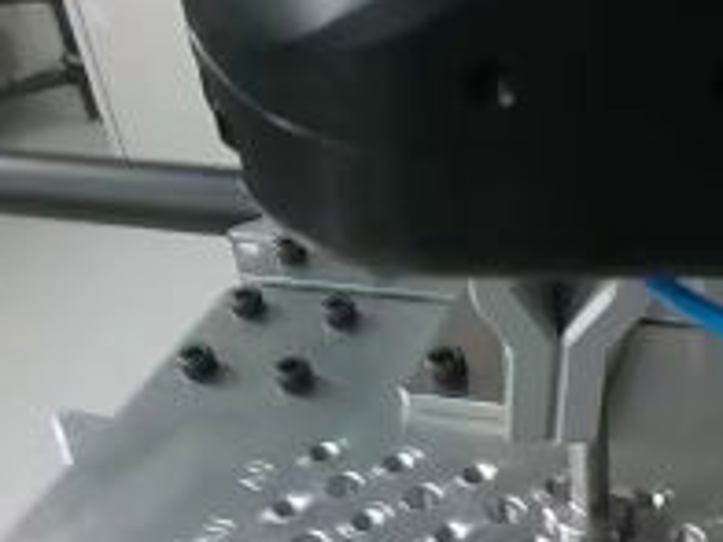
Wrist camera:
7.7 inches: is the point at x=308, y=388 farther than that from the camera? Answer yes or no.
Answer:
yes
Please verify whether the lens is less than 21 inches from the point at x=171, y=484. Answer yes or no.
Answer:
yes
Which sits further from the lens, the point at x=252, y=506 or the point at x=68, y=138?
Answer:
point at x=68, y=138
